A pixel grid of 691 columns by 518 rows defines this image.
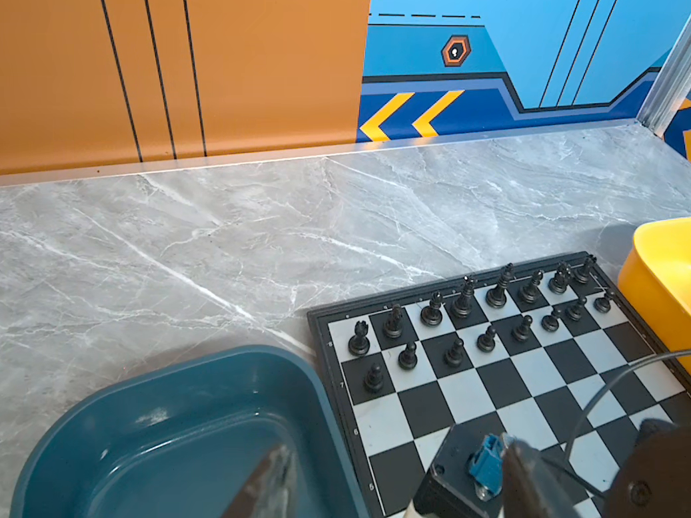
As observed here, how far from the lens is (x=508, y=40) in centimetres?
59.6

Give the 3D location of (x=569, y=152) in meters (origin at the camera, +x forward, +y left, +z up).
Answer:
(0.643, -0.347, 0.154)

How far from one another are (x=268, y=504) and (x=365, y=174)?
0.508 meters

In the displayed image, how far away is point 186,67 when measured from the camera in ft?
1.673

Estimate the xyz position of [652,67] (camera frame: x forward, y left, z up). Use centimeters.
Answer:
(71.3, -55.1, 32.0)

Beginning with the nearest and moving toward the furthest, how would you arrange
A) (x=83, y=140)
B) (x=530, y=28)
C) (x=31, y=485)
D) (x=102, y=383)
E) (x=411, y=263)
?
(x=31, y=485), (x=102, y=383), (x=411, y=263), (x=83, y=140), (x=530, y=28)

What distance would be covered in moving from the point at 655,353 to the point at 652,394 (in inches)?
1.76

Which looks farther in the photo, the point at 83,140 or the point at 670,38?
the point at 670,38

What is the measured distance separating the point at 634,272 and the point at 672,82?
521 millimetres

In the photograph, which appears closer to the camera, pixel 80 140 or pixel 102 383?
pixel 102 383

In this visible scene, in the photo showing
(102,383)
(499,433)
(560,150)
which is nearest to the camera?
(499,433)

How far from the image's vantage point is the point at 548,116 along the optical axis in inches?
28.36

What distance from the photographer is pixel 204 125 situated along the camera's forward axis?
56.4 cm

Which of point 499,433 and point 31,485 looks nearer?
point 31,485

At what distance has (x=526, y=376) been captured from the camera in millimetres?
371

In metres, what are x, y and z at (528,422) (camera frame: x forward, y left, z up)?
(0.347, -0.144, -0.118)

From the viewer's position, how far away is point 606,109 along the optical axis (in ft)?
2.454

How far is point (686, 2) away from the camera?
63.5 centimetres

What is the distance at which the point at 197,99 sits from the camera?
1.772ft

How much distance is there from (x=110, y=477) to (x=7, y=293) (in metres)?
0.193

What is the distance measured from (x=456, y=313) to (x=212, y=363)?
0.686ft

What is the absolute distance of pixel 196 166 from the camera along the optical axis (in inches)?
21.48

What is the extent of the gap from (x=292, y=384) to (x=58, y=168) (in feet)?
1.340
